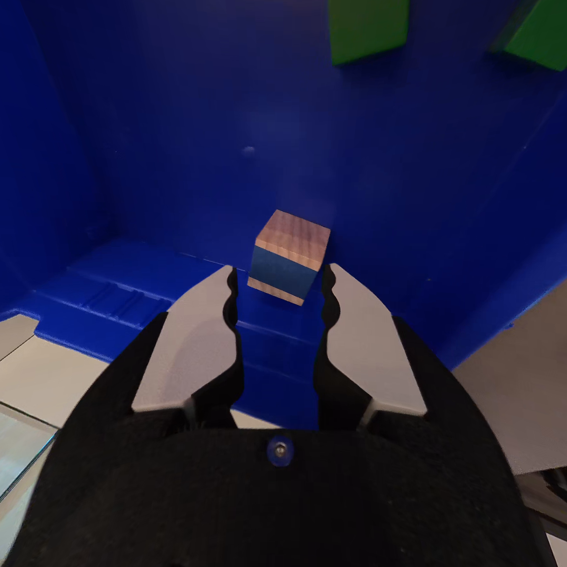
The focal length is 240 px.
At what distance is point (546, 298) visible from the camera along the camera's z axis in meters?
0.15

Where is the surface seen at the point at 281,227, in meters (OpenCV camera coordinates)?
(-0.001, -0.034, 0.144)

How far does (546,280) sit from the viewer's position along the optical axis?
93 mm

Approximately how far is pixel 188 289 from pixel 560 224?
0.20m

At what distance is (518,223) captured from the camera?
0.10m

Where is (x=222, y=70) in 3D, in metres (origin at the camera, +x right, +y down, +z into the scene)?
(-0.031, -0.107, 0.120)

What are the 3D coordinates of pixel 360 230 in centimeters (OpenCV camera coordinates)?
(4.9, -3.4, 15.3)

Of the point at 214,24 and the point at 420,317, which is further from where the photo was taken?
the point at 420,317

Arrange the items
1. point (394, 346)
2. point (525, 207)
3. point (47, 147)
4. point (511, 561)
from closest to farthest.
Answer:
point (511, 561)
point (394, 346)
point (525, 207)
point (47, 147)

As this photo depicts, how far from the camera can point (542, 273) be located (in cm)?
9.2

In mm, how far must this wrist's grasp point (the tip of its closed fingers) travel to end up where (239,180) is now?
65

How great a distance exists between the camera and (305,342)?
0.16 m

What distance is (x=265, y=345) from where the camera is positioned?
0.16 m

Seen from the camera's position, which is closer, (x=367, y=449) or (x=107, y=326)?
(x=367, y=449)

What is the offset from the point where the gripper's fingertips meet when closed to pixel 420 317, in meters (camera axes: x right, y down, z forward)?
(0.095, 0.031, 0.019)

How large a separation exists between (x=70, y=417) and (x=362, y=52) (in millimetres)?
142

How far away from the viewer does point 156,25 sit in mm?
116

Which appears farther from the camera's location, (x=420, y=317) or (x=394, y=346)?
(x=420, y=317)

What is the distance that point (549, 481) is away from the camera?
1475 millimetres

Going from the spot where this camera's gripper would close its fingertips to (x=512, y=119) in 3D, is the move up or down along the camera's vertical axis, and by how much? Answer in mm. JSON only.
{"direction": "up", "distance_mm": 62}

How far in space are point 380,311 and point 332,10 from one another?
106mm

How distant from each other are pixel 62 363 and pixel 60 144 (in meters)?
3.12

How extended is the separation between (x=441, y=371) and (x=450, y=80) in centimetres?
11.8

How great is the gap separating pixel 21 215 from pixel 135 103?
0.337 feet

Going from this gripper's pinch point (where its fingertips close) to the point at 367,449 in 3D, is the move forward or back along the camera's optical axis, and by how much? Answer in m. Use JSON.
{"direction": "back", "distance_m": 0.094}

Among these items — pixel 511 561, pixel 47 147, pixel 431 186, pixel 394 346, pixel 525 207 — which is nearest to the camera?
pixel 511 561

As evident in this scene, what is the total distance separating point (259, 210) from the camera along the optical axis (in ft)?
0.54
